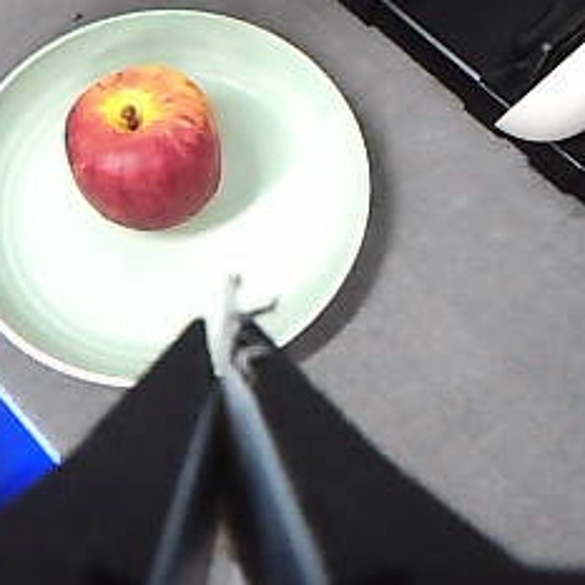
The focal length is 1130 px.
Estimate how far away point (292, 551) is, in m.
0.09
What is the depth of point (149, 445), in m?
0.10
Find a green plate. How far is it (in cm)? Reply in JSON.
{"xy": [91, 295], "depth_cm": 52.8}
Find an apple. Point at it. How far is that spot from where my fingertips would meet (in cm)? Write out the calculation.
Where the fingertips would meet: pixel (225, 347), depth ≈ 13.4 cm
Apple: pixel (141, 131), depth ≈ 49.8 cm
Forward = object depth - fingertip depth = 49.8 - 13.4 = 36.4 cm
Right of the fingertips ≈ -3.7 cm
Down from the fingertips ≈ -2.5 cm
Distance = √(forward² + right² + down²) = √(36.4² + (-3.7)² + (-2.5)²) = 36.7 cm
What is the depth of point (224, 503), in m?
0.12
